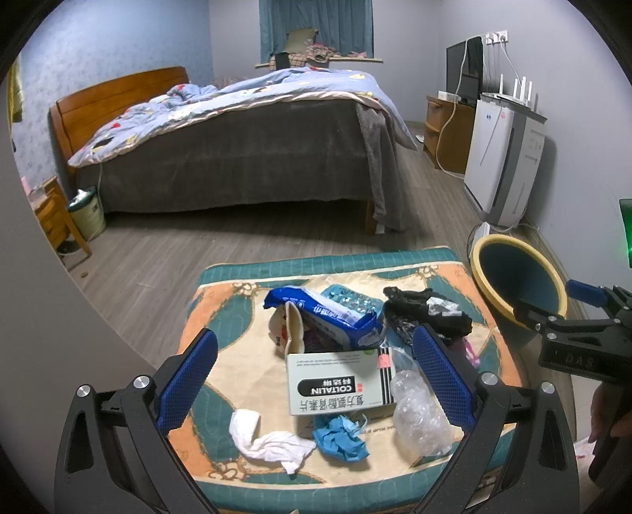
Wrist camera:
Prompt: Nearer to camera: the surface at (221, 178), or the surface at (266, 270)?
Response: surface at (266, 270)

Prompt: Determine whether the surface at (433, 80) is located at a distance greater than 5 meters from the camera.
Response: no

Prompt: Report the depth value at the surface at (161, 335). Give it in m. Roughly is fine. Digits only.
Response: 0.60

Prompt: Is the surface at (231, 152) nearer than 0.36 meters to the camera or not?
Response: no

